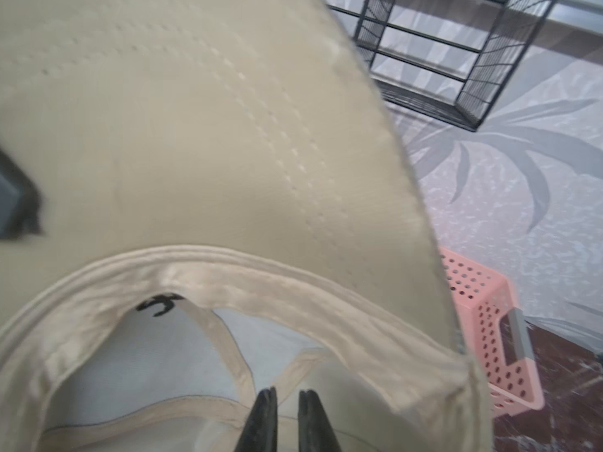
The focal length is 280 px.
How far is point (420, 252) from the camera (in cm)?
6.8
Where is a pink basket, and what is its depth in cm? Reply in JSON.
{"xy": [484, 295], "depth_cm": 46.5}
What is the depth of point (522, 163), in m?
0.424
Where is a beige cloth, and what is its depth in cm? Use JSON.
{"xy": [186, 114], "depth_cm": 7.3}
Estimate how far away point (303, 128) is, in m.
0.066
